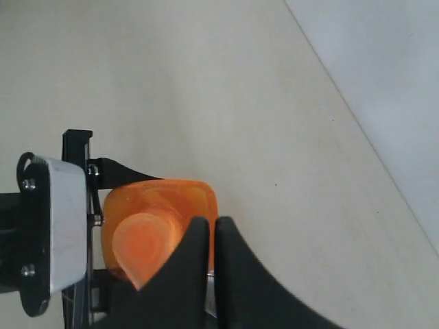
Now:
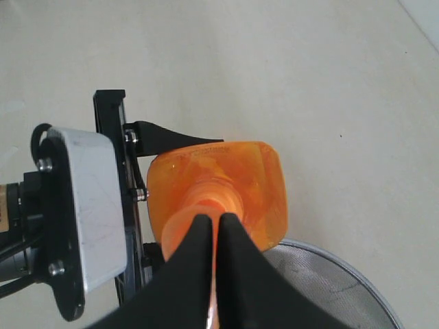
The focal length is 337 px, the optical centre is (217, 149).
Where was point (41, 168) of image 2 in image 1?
[26, 186]
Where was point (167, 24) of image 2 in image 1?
[133, 70]
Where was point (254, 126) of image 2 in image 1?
[202, 168]
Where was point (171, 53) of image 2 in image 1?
[134, 96]
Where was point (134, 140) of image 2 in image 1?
[96, 174]
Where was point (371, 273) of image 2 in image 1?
hidden
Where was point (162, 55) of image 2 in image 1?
[125, 97]
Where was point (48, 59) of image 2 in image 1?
[14, 89]
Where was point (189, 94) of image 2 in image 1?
[147, 134]
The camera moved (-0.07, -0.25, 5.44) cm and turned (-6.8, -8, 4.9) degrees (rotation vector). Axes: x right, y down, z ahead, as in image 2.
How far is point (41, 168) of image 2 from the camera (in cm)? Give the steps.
Match in image 1: (26, 186)
Lens distortion: small
Without the rotation = (26, 186) rotated by (6.8, 8, -4.9) degrees = (87, 158)
Shift in x = 87 - 41 = 46 px
Pixels from centre = 87 - 217 = -130 px
Depth = (focal length * move right - pixels from centre * move ahead) / shift = (337 * (-0.07) - (-130) * 5.44) / 46 = (-23.59 - (-707.2)) / 46 = 683.61 / 46 = 14.9 cm
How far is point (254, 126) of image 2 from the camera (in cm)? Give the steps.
Match in image 1: (202, 168)
Lens distortion: small
Without the rotation = (202, 168) rotated by (6.8, 8, -4.9) degrees = (249, 127)
Shift in x = 249 - 254 = -5 px, too small to triangulate
Estimated depth ≈ 43.3 cm
